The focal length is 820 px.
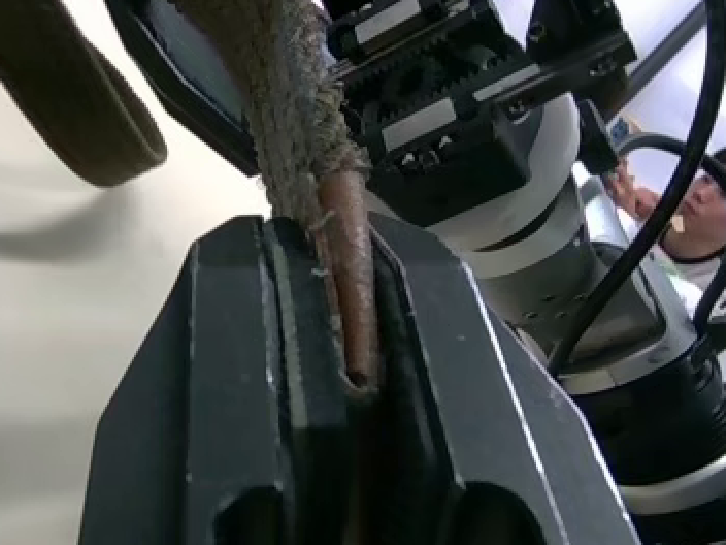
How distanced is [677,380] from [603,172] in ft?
0.28

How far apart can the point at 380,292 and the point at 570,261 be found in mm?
201

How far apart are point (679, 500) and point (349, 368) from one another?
297 mm

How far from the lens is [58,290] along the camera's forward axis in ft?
0.91

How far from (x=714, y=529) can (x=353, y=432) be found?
31.4cm

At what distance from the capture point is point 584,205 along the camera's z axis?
26.4cm

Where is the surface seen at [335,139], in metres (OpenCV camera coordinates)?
(-0.003, -0.013, 0.081)

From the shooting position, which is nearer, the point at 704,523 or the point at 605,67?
the point at 605,67

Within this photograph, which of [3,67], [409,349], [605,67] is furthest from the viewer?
[605,67]

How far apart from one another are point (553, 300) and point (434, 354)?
8.69 inches

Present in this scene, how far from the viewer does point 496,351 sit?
0.224ft

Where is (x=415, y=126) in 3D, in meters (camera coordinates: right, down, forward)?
(0.012, -0.034, 0.195)

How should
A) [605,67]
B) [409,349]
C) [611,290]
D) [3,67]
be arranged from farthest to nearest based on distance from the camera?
[611,290] > [605,67] > [3,67] > [409,349]

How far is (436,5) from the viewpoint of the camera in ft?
0.69

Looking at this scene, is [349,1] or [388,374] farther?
[349,1]

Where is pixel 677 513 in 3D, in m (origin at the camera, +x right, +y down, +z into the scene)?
(0.119, 0.091, 0.333)

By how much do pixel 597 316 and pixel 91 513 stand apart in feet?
0.84

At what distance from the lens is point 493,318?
71 mm

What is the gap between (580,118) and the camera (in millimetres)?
253

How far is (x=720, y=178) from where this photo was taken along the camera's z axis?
29.9cm

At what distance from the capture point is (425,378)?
6.5 centimetres

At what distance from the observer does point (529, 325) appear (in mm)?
291

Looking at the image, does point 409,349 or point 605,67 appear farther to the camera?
point 605,67
